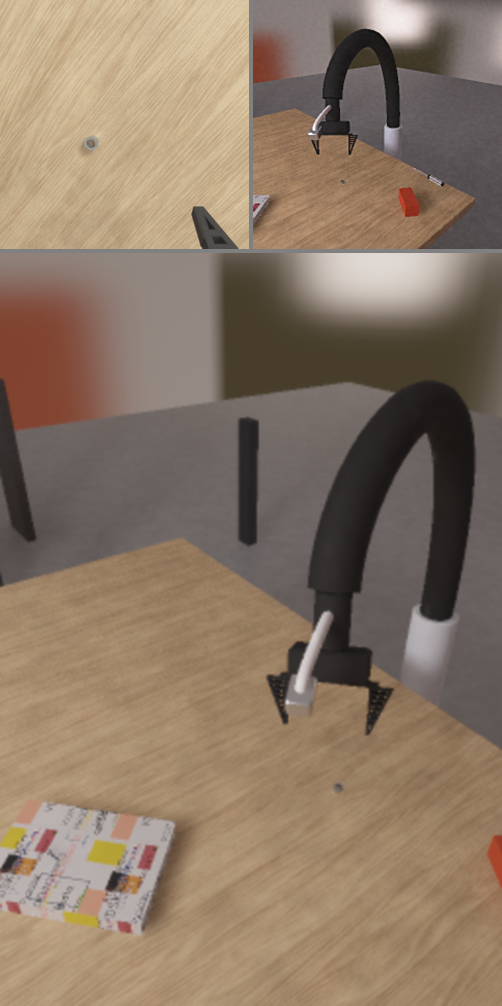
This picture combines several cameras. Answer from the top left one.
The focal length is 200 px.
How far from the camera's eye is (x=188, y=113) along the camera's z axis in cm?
19.4

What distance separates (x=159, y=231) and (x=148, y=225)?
0.047ft

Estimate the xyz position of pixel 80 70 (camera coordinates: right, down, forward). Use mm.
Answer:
(-41, -51, 194)

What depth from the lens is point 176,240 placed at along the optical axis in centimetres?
22.6

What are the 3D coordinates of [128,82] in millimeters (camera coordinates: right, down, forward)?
(4, -39, 192)

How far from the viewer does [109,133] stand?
8.07 inches

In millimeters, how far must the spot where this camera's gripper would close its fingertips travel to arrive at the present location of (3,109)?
159

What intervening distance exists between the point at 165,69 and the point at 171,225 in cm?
16.5

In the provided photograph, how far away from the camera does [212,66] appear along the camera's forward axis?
0.598ft

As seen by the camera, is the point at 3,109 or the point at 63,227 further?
the point at 63,227

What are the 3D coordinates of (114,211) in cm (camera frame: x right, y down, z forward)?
(-1.1, 9.5, 22.4)

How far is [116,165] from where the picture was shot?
21.2 centimetres

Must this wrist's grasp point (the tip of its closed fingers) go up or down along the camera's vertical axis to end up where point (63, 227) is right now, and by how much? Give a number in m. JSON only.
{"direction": "down", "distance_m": 0.071}

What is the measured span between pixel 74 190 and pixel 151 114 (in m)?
0.117

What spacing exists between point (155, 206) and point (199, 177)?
0.185ft

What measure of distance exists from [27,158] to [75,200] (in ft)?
0.221

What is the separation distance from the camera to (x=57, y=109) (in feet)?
0.670

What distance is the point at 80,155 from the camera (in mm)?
213

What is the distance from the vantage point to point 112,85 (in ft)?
0.637

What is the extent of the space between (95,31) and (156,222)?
0.669 ft

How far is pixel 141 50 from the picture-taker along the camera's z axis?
18.5 centimetres
